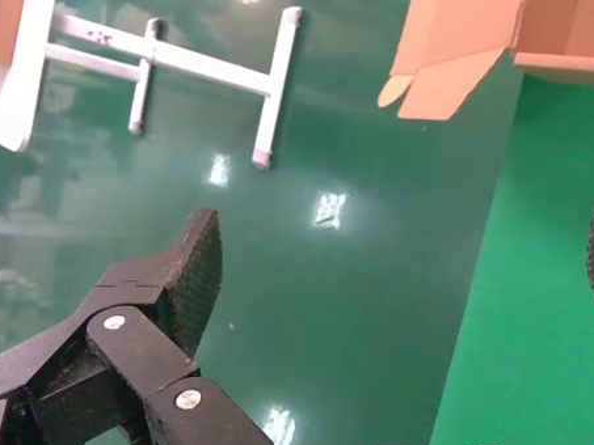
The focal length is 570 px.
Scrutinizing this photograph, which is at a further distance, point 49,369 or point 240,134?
point 240,134

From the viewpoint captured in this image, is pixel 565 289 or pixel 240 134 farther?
pixel 240 134

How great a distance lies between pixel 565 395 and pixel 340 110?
3.196ft

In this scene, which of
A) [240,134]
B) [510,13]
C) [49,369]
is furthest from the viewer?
[240,134]

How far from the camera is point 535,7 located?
301 millimetres

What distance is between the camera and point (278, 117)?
54.89 inches

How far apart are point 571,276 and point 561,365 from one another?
0.176 ft

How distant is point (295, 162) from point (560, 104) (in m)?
1.018

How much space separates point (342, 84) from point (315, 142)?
14.5 cm

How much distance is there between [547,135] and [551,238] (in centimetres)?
6.5

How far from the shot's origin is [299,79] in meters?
1.344

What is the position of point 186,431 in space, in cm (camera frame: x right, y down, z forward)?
(-1.6, 3.1, 8.8)

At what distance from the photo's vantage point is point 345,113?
122.2 centimetres

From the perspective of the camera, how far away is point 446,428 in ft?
1.294

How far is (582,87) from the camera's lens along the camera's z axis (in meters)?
0.321

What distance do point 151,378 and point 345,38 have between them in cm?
121.9

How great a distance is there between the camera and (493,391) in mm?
366

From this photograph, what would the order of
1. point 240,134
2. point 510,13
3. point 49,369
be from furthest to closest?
point 240,134 > point 510,13 > point 49,369

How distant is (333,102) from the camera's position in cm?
125.2

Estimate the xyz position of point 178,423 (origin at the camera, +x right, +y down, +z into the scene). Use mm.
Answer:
(-17, 30, 89)

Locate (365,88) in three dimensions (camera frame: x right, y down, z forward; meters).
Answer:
(0.144, -0.282, 1.178)

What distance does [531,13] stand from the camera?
0.985 ft

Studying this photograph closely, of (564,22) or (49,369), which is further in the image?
(564,22)
